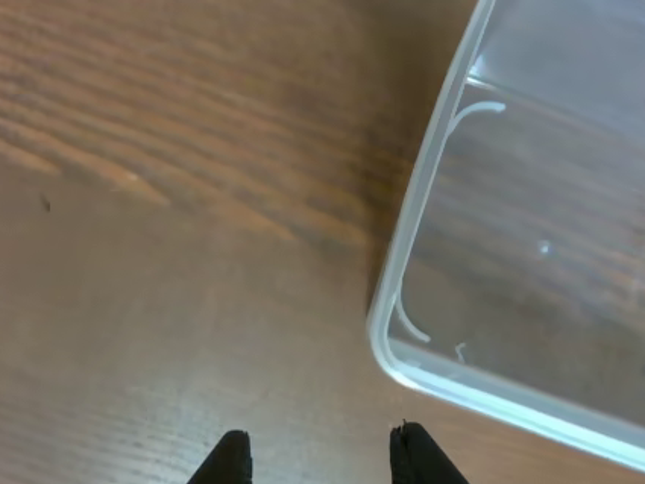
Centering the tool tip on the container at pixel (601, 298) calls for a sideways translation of 6.0 in to the right.
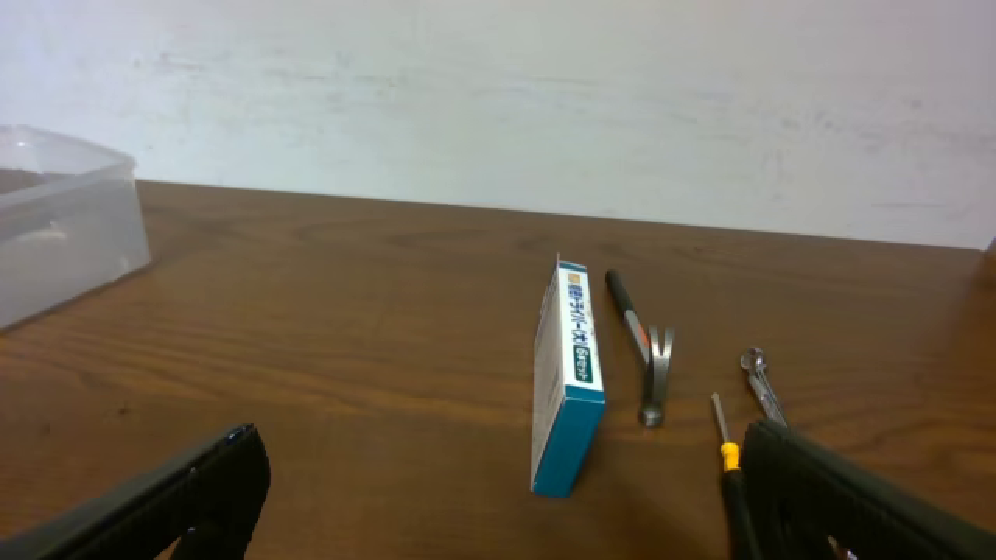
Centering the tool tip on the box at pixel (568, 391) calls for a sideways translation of 1.4 in to the right.
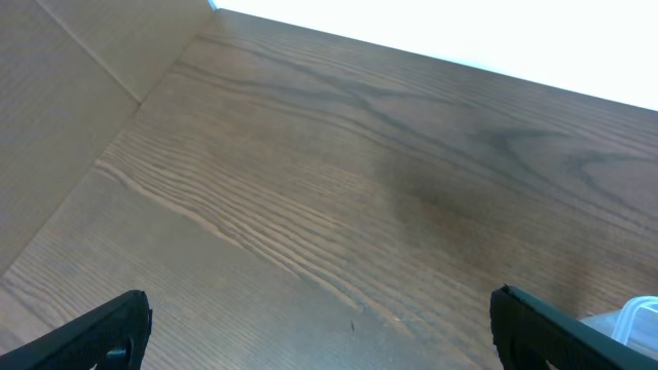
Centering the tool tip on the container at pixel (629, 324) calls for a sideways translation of 7.9 in to the right.
